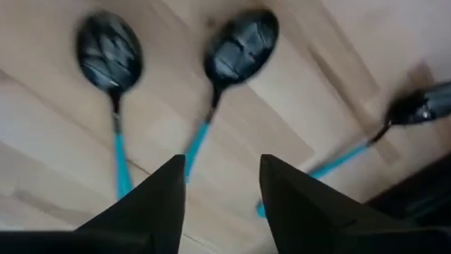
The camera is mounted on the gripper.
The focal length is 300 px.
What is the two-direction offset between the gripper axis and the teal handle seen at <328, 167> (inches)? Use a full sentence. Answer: To center the teal handle seen at <328, 167> on the tool axis, the gripper moves 3.3 inches right and 2.2 inches down.
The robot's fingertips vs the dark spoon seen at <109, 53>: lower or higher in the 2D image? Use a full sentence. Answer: The robot's fingertips are lower in the 2D image.
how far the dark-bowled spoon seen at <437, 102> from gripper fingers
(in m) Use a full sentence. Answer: Distance from the claw tips to the dark-bowled spoon seen at <437, 102> is estimated at 0.159 meters.
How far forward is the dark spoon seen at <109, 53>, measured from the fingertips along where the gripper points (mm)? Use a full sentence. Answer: Measured along the approach axis, the fingertips are short of the dark spoon seen at <109, 53> by 51 millimeters.
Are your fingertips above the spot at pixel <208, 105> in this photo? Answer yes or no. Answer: No.
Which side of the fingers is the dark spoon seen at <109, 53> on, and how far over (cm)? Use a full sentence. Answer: The lateral move that lines the hand up with the dark spoon seen at <109, 53> is 5.6 centimeters left.
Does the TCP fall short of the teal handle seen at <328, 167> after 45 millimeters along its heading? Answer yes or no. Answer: yes
